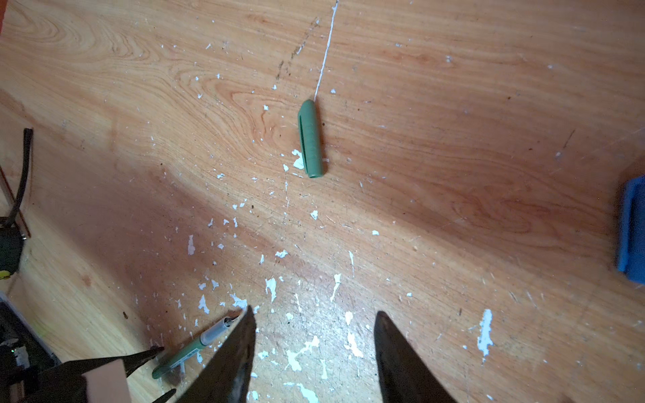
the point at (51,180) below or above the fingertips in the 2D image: above
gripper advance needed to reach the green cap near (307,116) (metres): 0.13
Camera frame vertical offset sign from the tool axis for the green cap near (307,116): up
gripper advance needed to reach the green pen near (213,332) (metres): 0.07
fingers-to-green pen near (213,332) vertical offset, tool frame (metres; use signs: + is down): +0.11
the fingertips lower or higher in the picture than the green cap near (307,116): lower
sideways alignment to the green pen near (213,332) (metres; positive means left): +0.09
